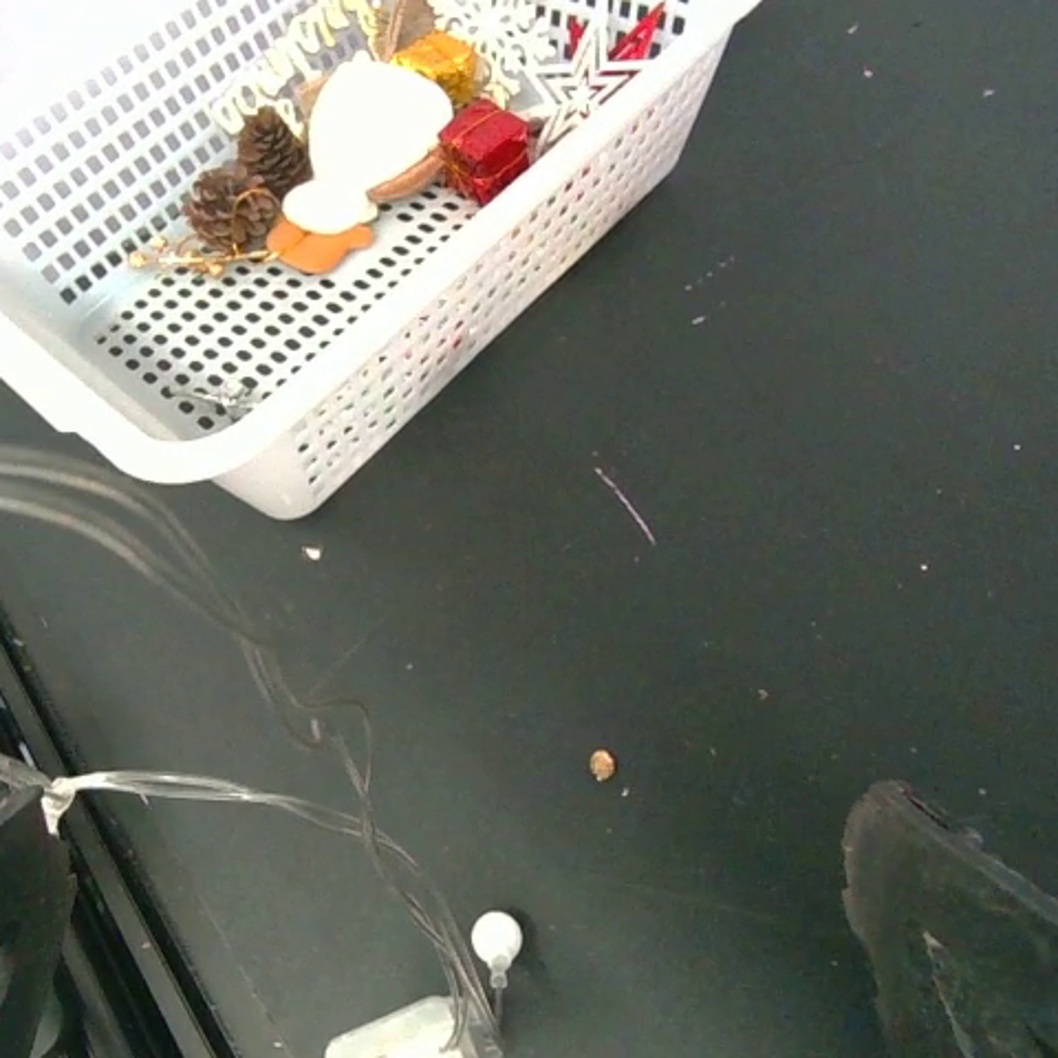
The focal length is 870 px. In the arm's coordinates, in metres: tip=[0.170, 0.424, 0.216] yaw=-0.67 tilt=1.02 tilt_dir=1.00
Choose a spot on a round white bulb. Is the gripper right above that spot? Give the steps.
Round white bulb: at (497, 937)
Going straight down, the gripper lands at: (562, 982)
Gap right in the picture ≈ -0.020 m
Gap up in the picture ≈ 0.014 m
Picture right, in the arm's axes = (cos(yaw), sin(yaw)) = (cos(-0.67), sin(-0.67)) = (0.784, -0.621)
Picture up, in the arm's axes = (-sin(yaw), cos(yaw)) = (0.621, 0.784)
Move = gap right · picture right + gap up · picture up = -0.020 · (0.784, -0.621) + 0.014 · (0.621, 0.784) = (-0.007, 0.023) m
New position = tip + move = (0.170, 0.424) + (-0.007, 0.023) = (0.163, 0.447) m
Distance to move = √((-0.007)² + 0.023²) = 0.024 m
Lined up (within 0.02 m)? 0.024 ≥ 0.02, so no
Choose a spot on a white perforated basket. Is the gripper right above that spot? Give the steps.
White perforated basket: at (12, 219)
Going straight down, the gripper lands at: (562, 982)
Gap right in the picture ≈ -0.239 m
Gap up in the picture ≈ 0.325 m
Picture right, in the arm's axes = (cos(yaw), sin(yaw)) = (cos(-0.67), sin(-0.67)) = (0.784, -0.621)
Picture up, in the arm's axes = (-sin(yaw), cos(yaw)) = (0.621, 0.784)
Move = gap right · picture right + gap up · picture up = -0.239 · (0.784, -0.621) + 0.325 · (0.621, 0.784) = (0.014, 0.403) m
New position = tip + move = (0.170, 0.424) + (0.014, 0.403) = (0.184, 0.827) m
Distance to move = √(0.014² + 0.403²) = 0.403 m
Lined up (within 0.02 m)? 0.403 ≥ 0.02, so no
